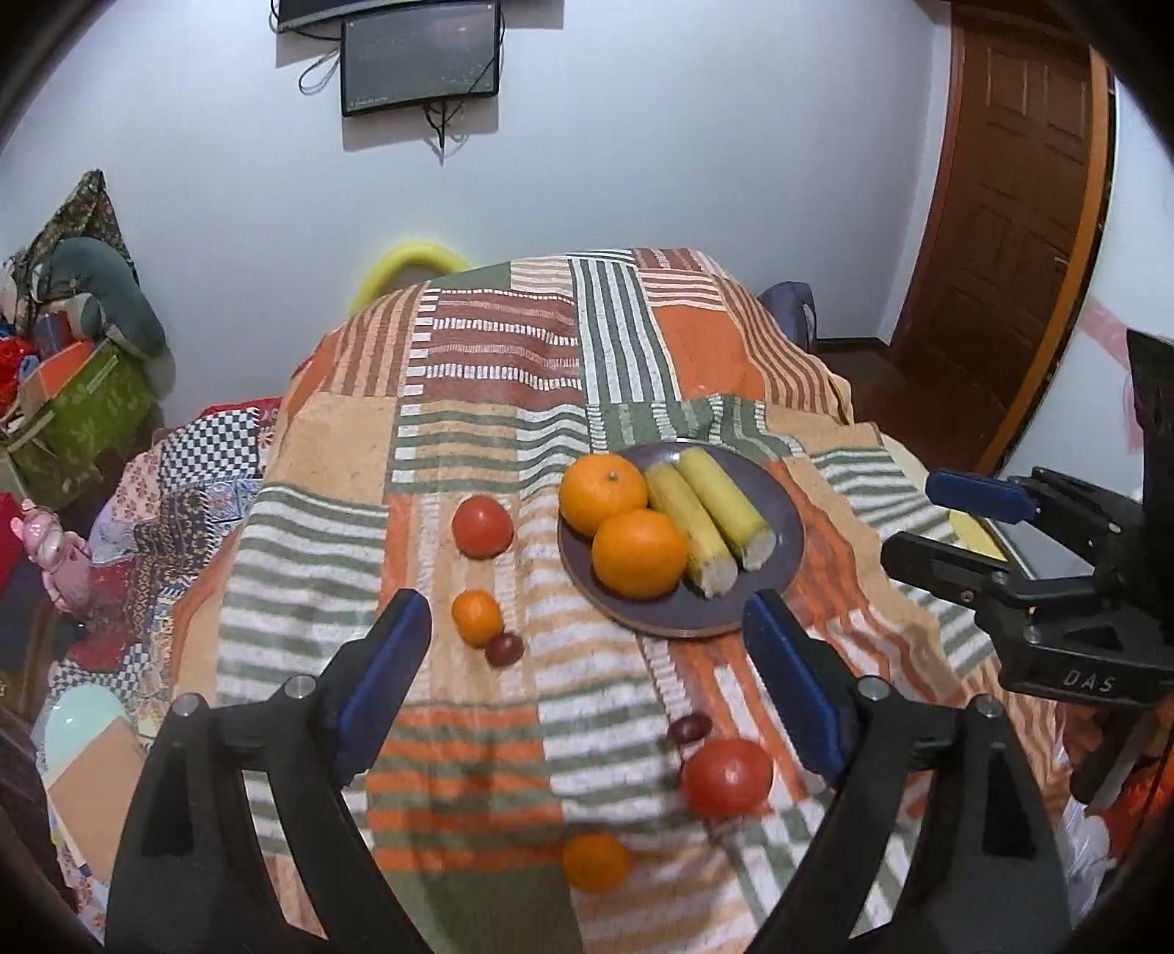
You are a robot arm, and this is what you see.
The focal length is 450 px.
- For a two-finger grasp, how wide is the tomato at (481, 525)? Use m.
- About 0.048 meters, judging by the image.
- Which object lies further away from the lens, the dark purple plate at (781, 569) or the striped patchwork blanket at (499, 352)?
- The striped patchwork blanket lies farther out.
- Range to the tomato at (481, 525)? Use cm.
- It's 33.3 centimeters away.
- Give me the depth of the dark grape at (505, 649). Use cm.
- Looks like 27.2 centimeters.
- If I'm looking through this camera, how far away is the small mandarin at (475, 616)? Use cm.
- I'd estimate 27.4 centimeters.
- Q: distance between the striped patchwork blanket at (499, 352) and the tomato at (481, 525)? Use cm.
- About 21.8 centimeters, straight-line.
